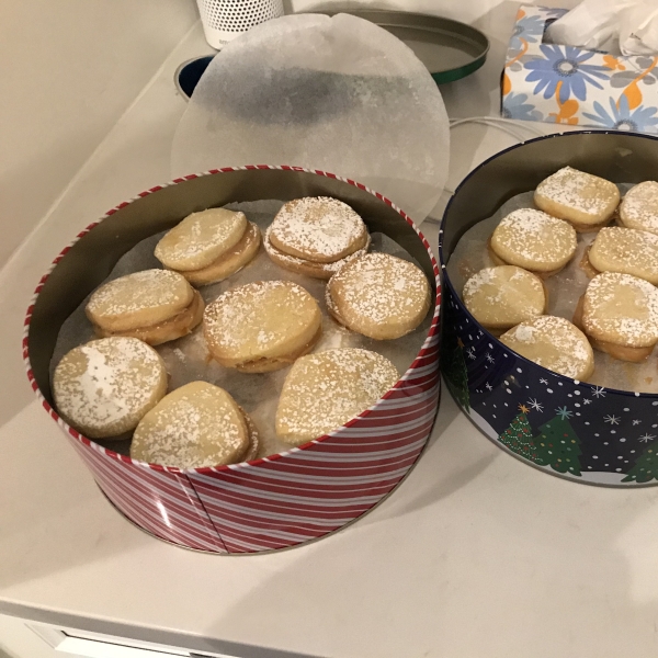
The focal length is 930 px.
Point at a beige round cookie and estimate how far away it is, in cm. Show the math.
Pixel: (330, 392)
Endpoints: (275, 423), (386, 359)
Size in pixels = sqrt((386 - 275)^2 + (423 - 359)^2) = 128 px
Actual size ≈ 6.1 cm
Distance = focal length * actual size / size in pixels = 930 * 6.1 / 128 = 44.3 cm
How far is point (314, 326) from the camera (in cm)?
48.1
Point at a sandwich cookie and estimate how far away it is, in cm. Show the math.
Pixel: (195, 430)
Endpoints: (134, 434), (253, 427)
Size in pixels = sqrt((253 - 134)^2 + (434 - 427)^2) = 119 px
Actual size ≈ 5.6 cm
Distance = focal length * actual size / size in pixels = 930 * 5.6 / 119 = 43.8 cm
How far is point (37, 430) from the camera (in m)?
0.500
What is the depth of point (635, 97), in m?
0.596
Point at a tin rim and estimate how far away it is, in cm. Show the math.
Pixel: (259, 461)
Endpoints: (29, 378), (437, 270)
Size in pixels = sqrt((437 - 29)^2 + (378 - 270)^2) = 422 px
Actual size ≈ 18.4 cm
Distance = focal length * actual size / size in pixels = 930 * 18.4 / 422 = 40.5 cm
